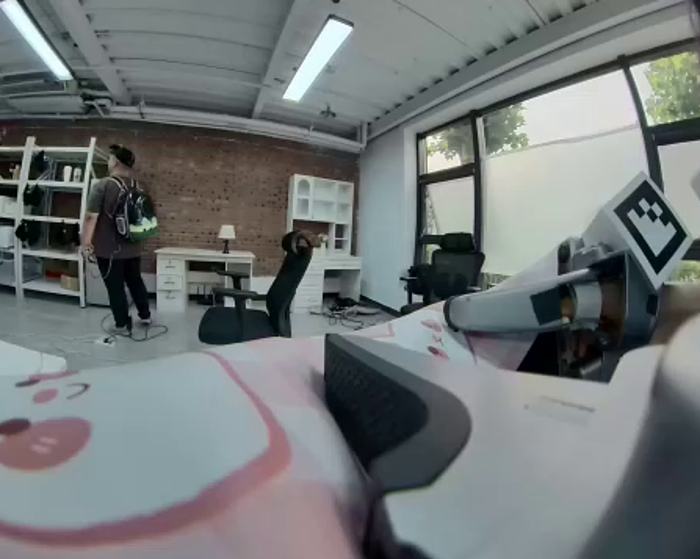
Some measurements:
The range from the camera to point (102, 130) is 165 cm.
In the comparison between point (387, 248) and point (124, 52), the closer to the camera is point (124, 52).
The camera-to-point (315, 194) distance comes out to 321 cm.
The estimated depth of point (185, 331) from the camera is 199 cm.
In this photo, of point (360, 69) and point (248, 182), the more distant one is point (248, 182).
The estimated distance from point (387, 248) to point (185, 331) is 272 cm.
